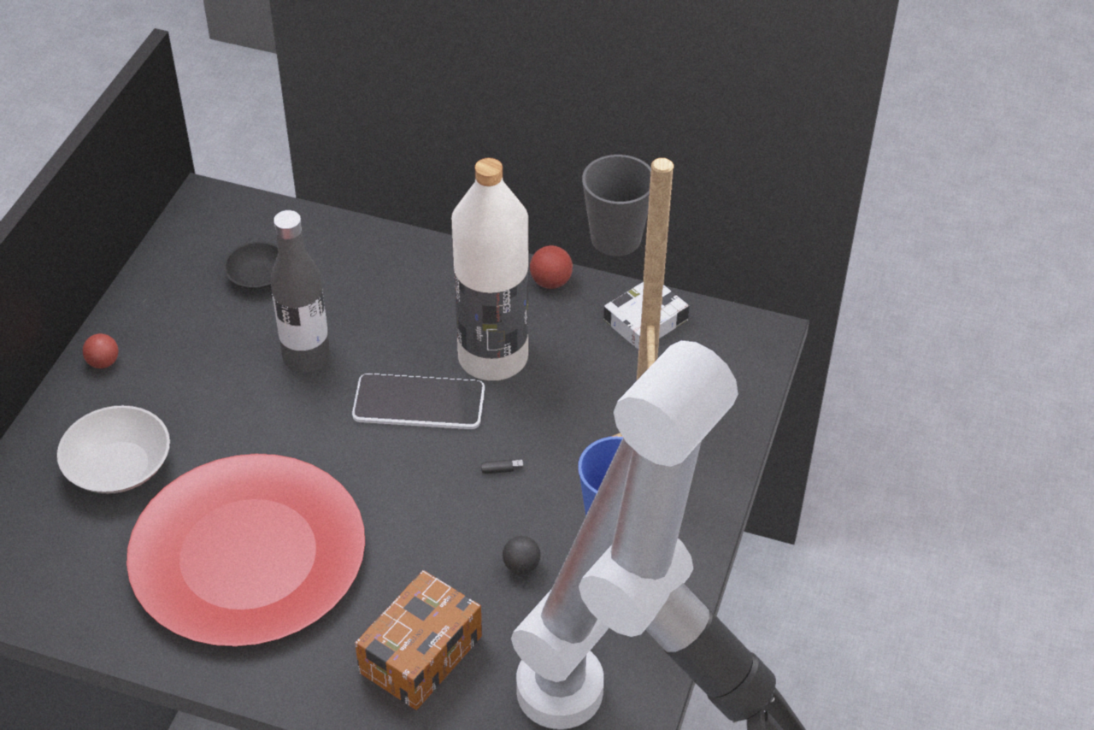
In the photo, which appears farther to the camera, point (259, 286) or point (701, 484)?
point (259, 286)

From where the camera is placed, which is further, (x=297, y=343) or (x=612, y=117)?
(x=612, y=117)

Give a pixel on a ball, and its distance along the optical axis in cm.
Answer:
[550, 267], 221.3 cm

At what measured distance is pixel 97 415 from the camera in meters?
2.062

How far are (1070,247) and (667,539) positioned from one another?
2391mm

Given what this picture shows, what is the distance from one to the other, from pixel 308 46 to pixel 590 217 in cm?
84.1

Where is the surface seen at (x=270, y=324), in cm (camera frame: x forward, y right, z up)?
(220.7, -35.2, 5.2)

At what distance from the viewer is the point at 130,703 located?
2.651 m

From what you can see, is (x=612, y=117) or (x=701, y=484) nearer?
(x=701, y=484)

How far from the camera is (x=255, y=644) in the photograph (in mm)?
1886

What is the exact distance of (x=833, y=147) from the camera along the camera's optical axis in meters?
2.420

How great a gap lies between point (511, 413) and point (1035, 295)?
1751 mm

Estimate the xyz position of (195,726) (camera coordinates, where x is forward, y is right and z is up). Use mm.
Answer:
(2832, -575, -590)

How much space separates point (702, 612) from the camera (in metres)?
1.528

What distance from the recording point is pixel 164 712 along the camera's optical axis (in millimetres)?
2794

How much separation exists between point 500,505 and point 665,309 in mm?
358

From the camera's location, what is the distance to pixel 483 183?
1.945 metres

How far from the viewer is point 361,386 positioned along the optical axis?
2126 millimetres
